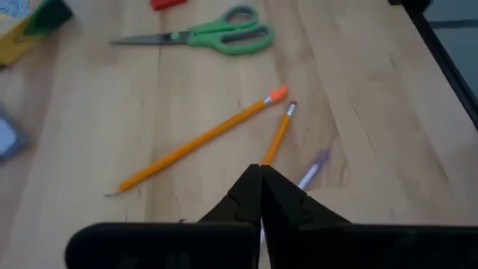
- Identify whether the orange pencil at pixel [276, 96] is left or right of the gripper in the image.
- right
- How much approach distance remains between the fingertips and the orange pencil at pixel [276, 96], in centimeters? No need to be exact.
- 16 centimeters
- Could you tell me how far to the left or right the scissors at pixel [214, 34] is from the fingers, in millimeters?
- left by 41 millimeters
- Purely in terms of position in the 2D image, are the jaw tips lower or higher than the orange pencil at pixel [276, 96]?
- lower
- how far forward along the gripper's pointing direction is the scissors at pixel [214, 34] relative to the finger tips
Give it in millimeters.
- 214 millimeters
